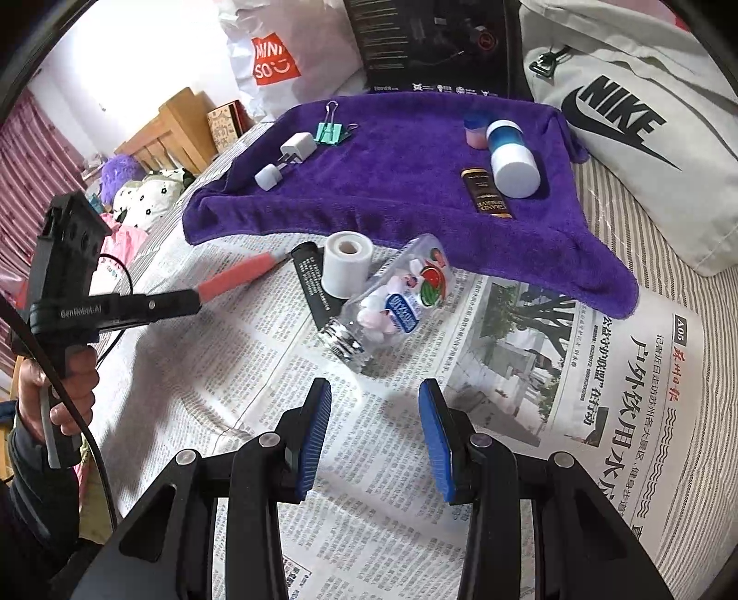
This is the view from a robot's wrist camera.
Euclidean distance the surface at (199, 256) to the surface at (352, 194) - 0.170 metres
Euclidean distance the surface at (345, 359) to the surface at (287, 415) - 0.052 metres
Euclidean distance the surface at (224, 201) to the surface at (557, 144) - 0.296 metres
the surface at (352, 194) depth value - 0.224 metres
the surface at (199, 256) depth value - 0.249 metres
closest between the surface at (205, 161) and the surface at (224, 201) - the surface at (224, 201)
